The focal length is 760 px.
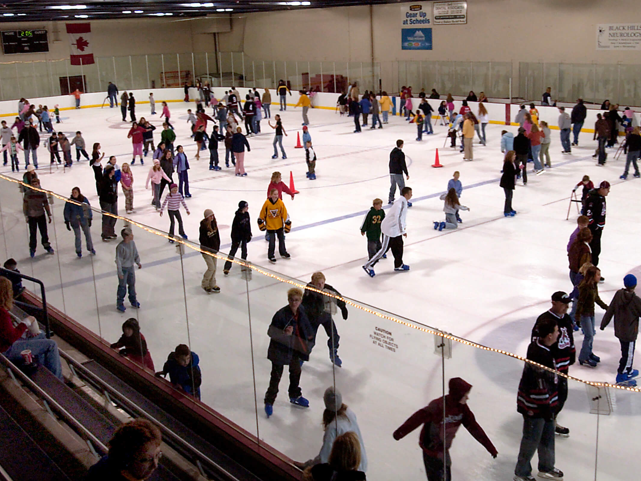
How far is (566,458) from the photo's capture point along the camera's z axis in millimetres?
4723

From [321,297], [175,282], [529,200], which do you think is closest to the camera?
[321,297]

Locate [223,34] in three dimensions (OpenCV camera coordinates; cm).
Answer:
(-665, -1408, 5224)

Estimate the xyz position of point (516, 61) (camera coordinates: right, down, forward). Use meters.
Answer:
(8.85, -8.05, 33.81)

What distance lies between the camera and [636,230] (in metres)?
14.8

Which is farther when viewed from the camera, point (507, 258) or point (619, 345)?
point (507, 258)

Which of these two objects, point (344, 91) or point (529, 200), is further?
point (344, 91)

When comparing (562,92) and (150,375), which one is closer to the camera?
(150,375)

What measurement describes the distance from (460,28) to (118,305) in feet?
101

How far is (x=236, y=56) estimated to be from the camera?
50439 millimetres

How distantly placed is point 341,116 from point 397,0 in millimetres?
7036

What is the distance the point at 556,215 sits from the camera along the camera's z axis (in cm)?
1630

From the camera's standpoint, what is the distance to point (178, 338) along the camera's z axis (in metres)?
7.95

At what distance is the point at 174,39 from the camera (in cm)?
5291

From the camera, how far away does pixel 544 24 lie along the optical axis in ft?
106

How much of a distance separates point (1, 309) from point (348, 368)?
11.8 ft

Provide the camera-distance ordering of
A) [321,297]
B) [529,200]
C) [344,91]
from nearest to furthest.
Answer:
1. [321,297]
2. [529,200]
3. [344,91]

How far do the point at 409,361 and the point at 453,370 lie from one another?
0.35 meters

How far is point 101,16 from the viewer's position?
1749 inches

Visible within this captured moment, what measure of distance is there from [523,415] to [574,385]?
1.23ft

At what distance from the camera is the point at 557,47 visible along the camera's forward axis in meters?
32.1

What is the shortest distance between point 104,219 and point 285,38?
128 feet

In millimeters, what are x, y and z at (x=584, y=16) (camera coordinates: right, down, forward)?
(10854, -9186, 30706)
